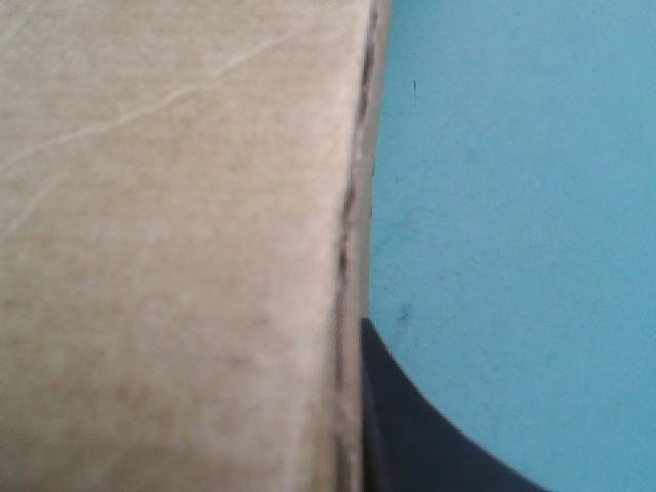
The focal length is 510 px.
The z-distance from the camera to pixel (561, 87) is 29.1 centimetres.
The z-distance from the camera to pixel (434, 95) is 29.3 centimetres.
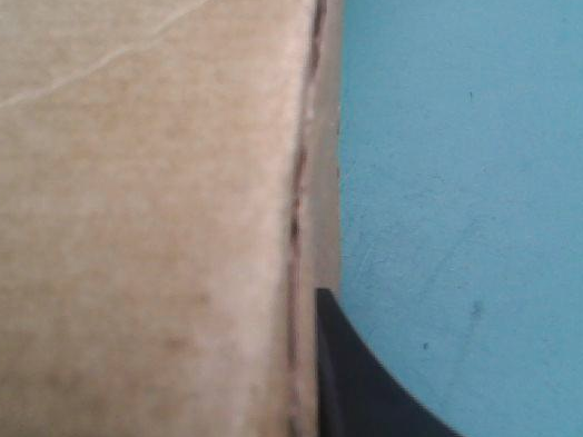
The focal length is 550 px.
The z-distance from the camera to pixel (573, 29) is 38.1 centimetres.
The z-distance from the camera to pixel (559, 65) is 37.4 centimetres.
